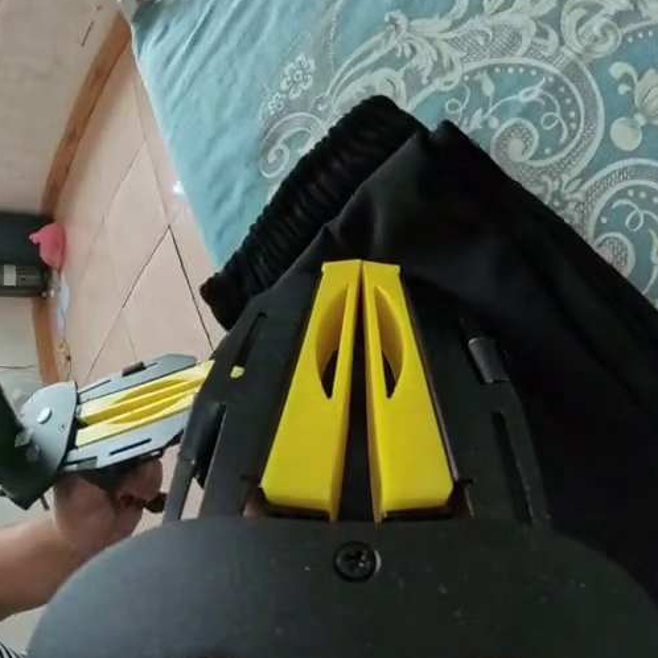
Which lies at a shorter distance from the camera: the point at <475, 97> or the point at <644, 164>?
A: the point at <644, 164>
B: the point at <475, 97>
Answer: A: the point at <644, 164>
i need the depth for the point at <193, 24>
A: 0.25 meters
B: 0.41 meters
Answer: B: 0.41 meters
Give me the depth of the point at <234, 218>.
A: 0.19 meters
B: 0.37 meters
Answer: B: 0.37 meters
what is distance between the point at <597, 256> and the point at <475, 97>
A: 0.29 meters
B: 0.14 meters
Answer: B: 0.14 meters
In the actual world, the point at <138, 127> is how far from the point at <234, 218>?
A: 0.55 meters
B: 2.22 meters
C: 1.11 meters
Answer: B: 2.22 meters
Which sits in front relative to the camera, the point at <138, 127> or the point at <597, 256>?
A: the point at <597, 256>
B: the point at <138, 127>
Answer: A: the point at <597, 256>
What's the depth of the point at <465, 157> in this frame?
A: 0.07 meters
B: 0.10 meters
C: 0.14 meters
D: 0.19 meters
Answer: D: 0.19 meters
